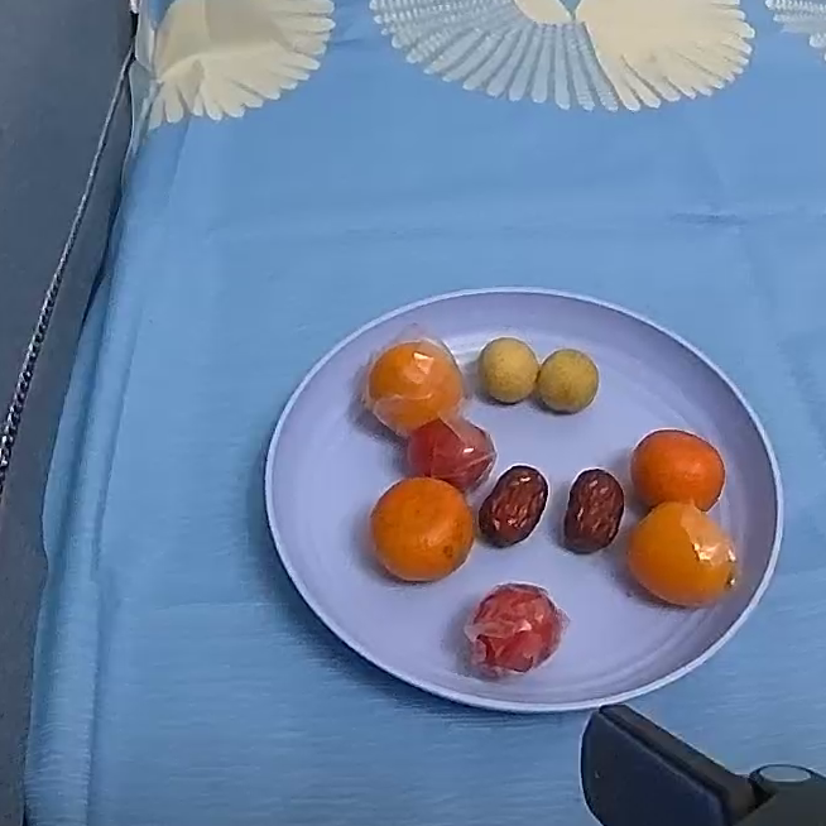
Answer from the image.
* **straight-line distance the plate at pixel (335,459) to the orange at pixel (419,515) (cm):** 5.7
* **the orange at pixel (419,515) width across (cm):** 3.7
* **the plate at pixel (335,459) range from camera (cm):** 37.7
